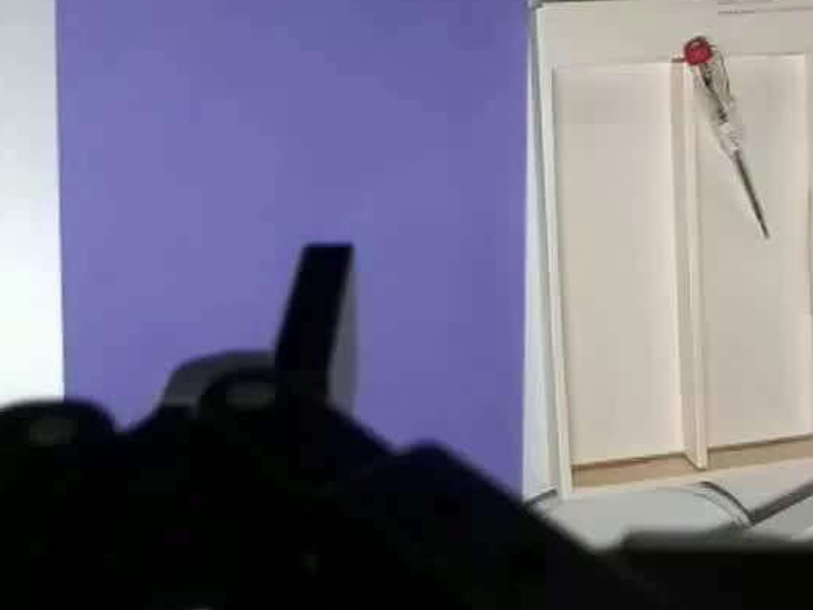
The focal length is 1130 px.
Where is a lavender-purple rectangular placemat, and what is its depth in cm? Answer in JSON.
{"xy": [294, 94], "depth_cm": 62.1}
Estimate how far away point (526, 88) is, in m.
0.651
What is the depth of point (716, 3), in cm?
64.5
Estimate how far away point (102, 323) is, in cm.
60.7
